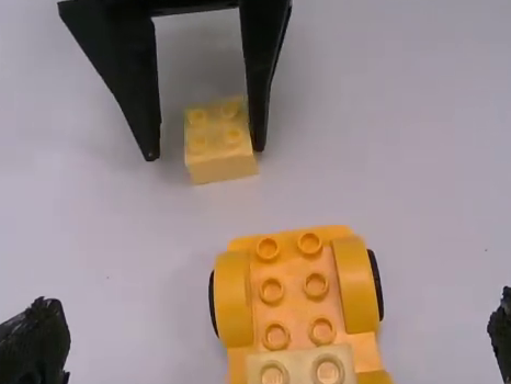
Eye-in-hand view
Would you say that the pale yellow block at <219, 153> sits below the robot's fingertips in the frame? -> No
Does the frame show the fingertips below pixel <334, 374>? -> No
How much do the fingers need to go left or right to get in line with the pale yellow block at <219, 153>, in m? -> Left by 0.024 m
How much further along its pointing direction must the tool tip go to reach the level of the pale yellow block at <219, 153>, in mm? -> 112 mm
